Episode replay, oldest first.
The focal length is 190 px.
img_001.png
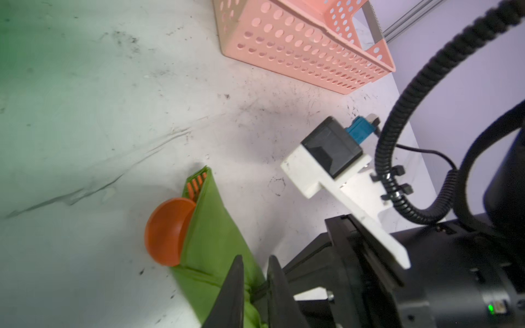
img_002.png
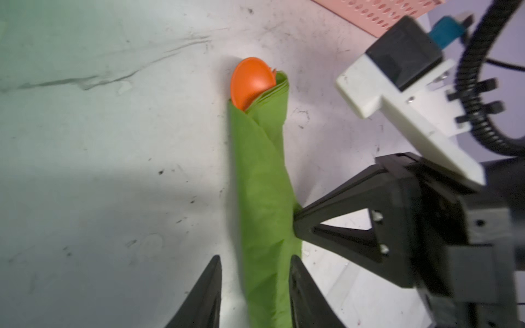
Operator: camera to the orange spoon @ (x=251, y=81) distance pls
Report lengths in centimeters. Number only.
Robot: 14.2
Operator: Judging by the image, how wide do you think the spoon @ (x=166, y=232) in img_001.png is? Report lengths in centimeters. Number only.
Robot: 2.8
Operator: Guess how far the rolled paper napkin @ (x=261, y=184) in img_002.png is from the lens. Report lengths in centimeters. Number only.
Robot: 13.2
